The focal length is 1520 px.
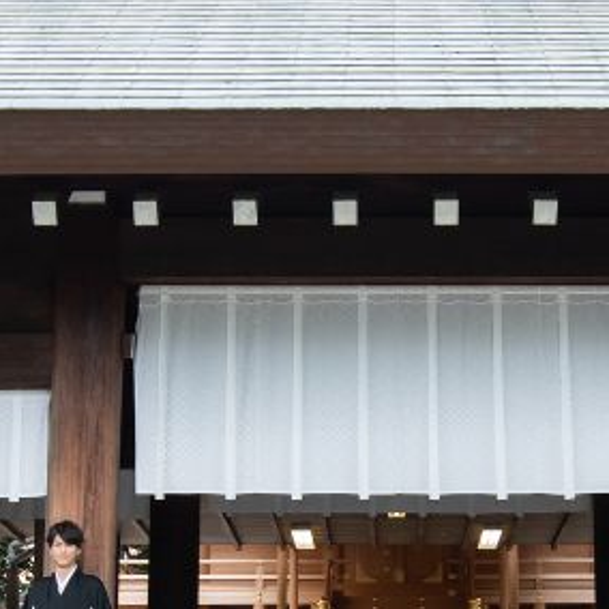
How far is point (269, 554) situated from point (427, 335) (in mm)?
11560

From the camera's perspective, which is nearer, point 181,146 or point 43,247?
point 181,146

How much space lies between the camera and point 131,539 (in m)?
15.3

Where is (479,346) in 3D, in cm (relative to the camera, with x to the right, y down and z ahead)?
(80, 19, 694)

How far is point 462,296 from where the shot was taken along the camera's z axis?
699 centimetres

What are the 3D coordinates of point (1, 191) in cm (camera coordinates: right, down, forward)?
(-138, -51, 703)

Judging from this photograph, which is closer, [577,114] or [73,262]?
[577,114]

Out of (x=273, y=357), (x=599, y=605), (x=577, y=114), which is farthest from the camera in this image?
(x=599, y=605)

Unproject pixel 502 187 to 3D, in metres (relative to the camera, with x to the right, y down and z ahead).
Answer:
(0.90, -0.53, 6.90)

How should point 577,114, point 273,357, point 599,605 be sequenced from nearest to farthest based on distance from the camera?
1. point 577,114
2. point 273,357
3. point 599,605

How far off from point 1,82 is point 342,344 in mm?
1894

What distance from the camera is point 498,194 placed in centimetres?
697

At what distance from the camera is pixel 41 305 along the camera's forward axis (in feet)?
23.4

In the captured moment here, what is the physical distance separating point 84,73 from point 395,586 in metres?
12.7

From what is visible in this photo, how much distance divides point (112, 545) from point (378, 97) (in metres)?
2.36

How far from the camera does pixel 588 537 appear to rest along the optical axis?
1608 cm

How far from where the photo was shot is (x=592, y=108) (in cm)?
592

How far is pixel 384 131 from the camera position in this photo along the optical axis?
5994 millimetres

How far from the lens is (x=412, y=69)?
21.1 feet

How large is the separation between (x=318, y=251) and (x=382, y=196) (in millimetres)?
394

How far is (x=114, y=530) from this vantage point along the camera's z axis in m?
6.93

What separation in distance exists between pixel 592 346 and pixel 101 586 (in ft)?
8.05

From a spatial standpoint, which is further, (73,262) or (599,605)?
(599,605)
